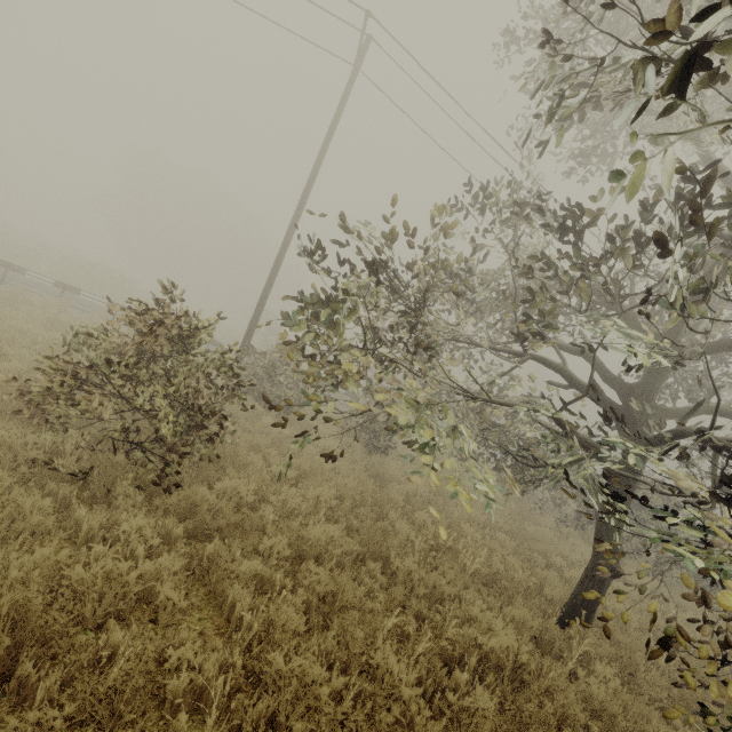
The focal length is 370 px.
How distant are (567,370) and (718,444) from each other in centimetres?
264

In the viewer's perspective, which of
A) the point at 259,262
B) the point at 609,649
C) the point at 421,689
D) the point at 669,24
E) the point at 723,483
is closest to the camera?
the point at 669,24

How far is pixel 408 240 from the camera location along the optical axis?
4688 mm

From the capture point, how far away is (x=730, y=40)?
55.7 inches

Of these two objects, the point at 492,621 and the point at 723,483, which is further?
the point at 492,621

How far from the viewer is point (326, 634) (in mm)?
4117

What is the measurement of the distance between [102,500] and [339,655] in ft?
12.1

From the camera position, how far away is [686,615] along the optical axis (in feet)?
28.7

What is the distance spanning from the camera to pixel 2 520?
3846 mm

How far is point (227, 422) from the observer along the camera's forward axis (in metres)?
6.30

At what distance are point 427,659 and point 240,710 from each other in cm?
222

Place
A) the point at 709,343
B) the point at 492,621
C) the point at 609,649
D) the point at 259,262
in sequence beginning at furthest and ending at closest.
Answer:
the point at 259,262, the point at 709,343, the point at 609,649, the point at 492,621

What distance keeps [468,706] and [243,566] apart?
9.52 feet

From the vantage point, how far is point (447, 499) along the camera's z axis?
10578mm

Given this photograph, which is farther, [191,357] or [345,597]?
[191,357]

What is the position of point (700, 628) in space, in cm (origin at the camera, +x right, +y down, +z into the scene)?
(272, 213, 297)

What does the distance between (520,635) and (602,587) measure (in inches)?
71.3

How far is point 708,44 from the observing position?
1.53m

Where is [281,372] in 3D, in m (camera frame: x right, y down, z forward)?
(-2.80, 0.21, 12.20)

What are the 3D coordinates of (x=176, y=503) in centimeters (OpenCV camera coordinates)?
(-262, 191, 507)

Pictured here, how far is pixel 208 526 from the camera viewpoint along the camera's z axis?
508cm

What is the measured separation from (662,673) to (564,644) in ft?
8.42
